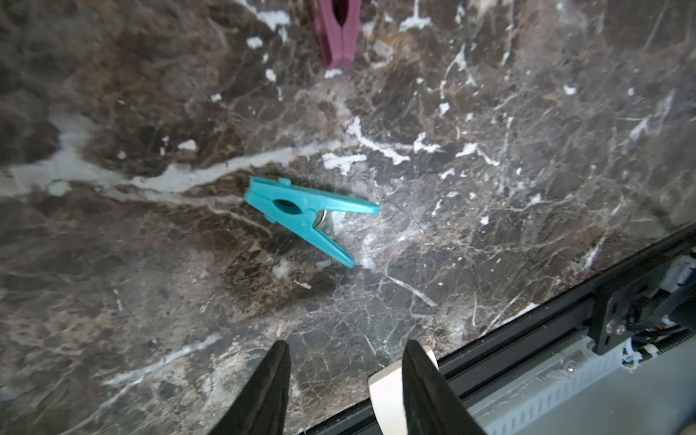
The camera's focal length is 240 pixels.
> Please give the horizontal and the vertical move that line up the jaws with the lone teal clothespin at pixel x=305, y=210.
A. 0.02 m to the left, 0.05 m up
B. 0.02 m to the left, 0.05 m down
A
